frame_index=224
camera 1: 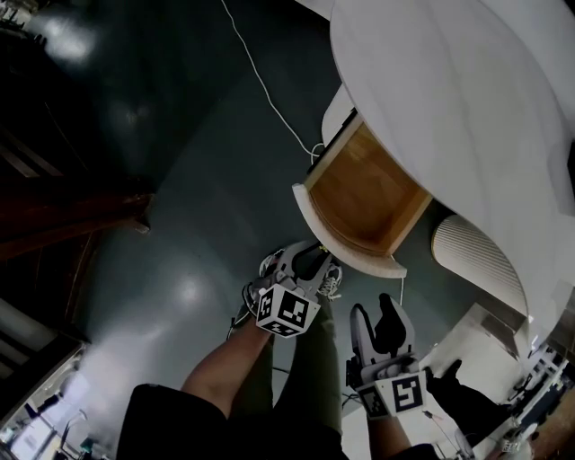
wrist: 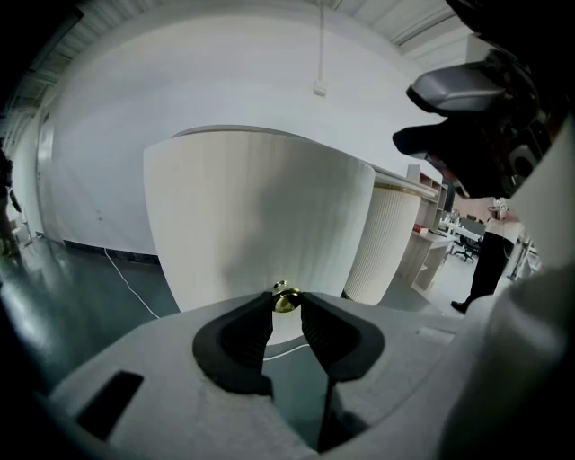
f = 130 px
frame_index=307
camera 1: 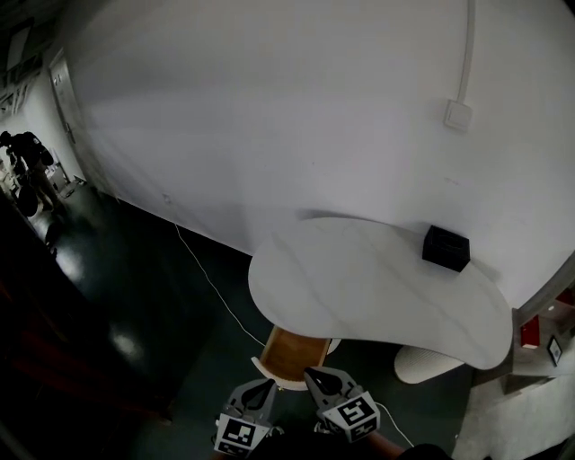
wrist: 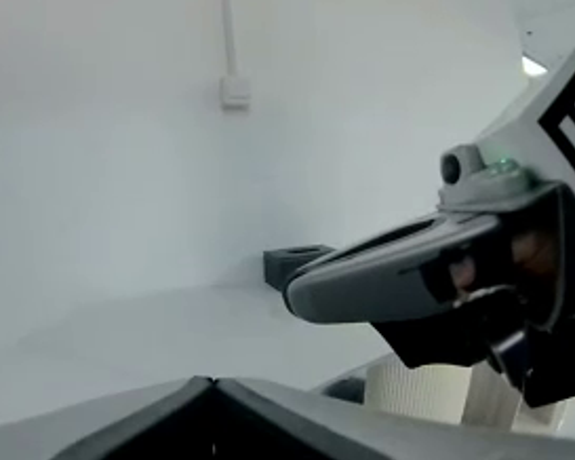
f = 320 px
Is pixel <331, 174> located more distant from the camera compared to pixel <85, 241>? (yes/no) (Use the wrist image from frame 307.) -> yes
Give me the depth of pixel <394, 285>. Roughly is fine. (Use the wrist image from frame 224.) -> approximately 39 inches
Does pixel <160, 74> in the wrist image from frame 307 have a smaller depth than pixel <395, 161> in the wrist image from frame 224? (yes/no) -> yes
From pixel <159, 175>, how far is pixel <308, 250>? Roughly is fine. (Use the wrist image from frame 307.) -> approximately 19 inches
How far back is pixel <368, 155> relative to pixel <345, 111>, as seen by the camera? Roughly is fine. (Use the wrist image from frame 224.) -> approximately 5 inches
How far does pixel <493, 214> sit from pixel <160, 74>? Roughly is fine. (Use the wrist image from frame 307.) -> approximately 35 inches
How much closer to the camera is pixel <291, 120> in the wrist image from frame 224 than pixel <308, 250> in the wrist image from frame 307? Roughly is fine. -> 10 inches
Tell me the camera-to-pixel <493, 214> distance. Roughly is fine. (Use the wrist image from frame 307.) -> approximately 5 inches
